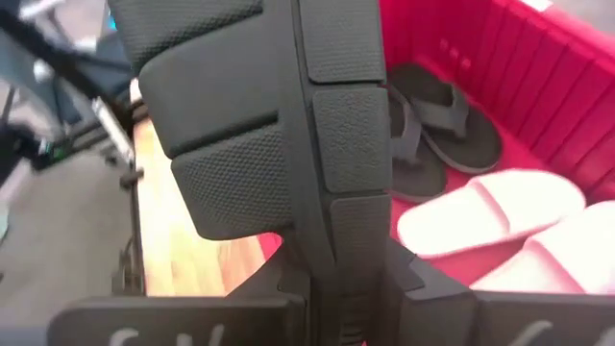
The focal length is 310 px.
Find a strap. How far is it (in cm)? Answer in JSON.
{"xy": [440, 116], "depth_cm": 50.7}
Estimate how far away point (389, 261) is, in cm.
7.4
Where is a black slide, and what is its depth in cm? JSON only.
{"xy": [459, 133], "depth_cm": 50.3}
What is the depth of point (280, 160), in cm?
7.3
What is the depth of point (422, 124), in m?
0.532
